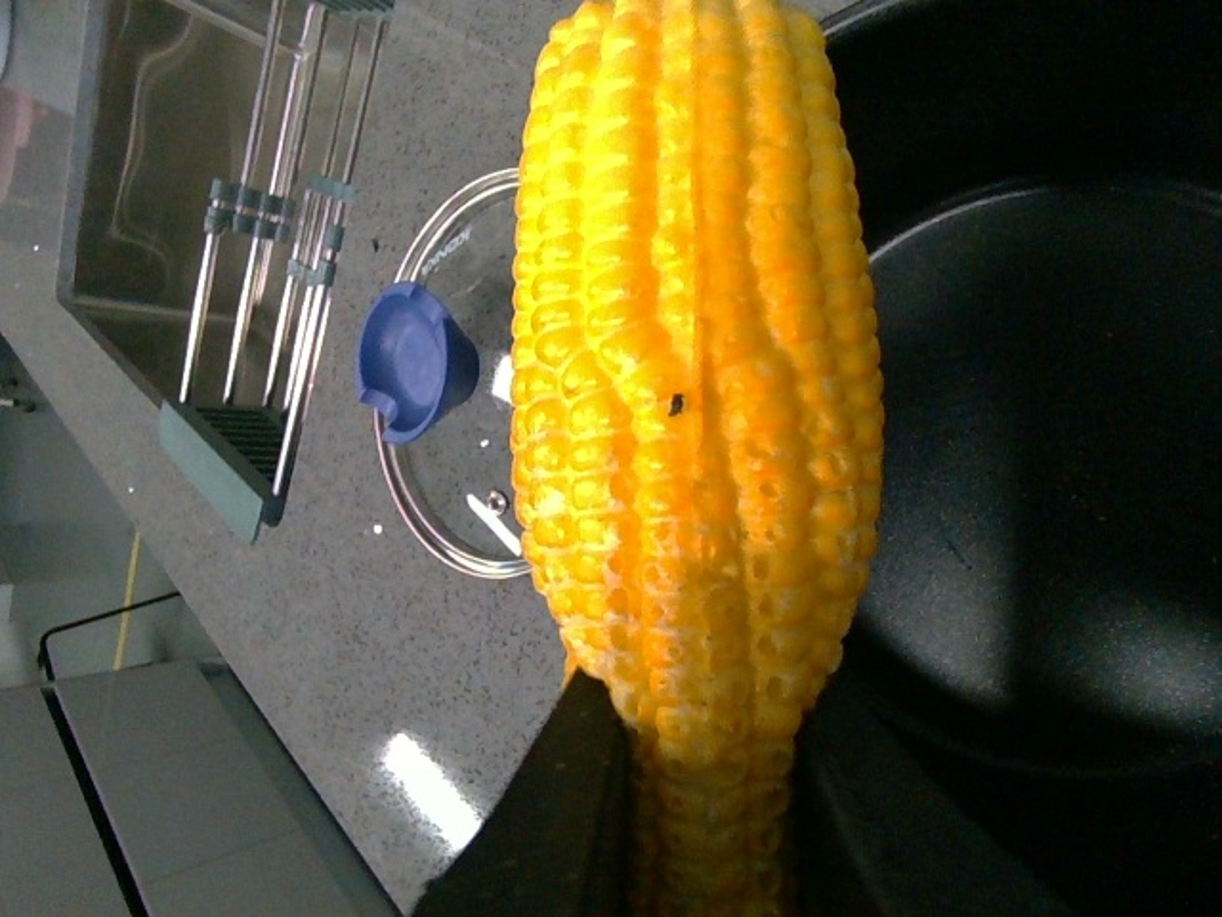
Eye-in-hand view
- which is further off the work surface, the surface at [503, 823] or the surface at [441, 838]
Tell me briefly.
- It's the surface at [503, 823].
